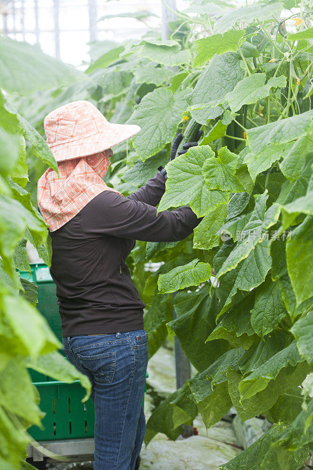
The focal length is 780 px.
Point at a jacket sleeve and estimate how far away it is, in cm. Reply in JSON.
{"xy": [134, 219], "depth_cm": 245.7}
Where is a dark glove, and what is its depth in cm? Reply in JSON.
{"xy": [184, 145], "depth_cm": 257.9}
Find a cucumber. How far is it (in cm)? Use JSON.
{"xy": [189, 133], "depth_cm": 262.0}
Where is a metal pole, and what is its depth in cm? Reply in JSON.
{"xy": [181, 371], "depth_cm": 344.5}
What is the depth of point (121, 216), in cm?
245.0
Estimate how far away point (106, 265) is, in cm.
252.1
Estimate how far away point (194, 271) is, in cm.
243.8
